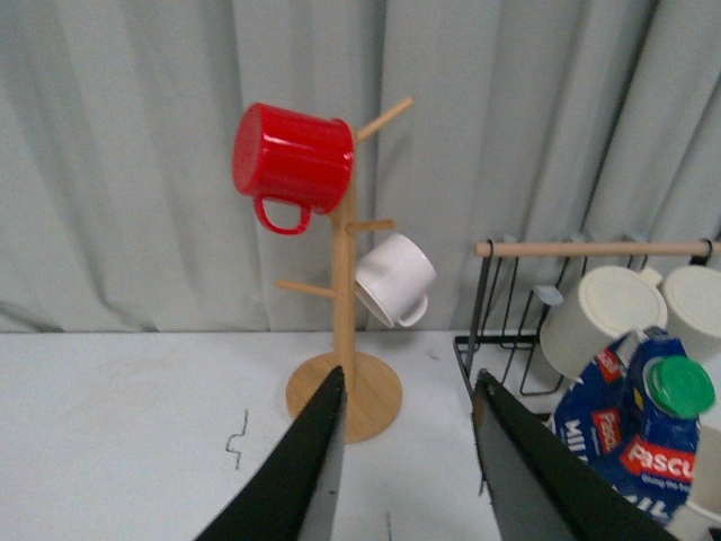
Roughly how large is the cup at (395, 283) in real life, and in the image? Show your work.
Physical size ≈ 7.8 cm
Edge pixels: (369, 310), (424, 255)
Size in the image = √((424 - 369)² + (310 - 255)²) = 78 px
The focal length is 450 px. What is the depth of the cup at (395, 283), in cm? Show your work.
Depth = focal length × physical size / size in the image = 450 × 7.8 / 78 = 45.0 cm
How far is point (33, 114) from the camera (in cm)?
40.0
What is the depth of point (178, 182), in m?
0.440
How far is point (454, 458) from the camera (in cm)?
43.1
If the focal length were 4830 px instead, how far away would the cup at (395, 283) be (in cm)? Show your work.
Depth = focal length × physical size / size in the image = 4830 × 7.8 / 78 = 483.0 cm
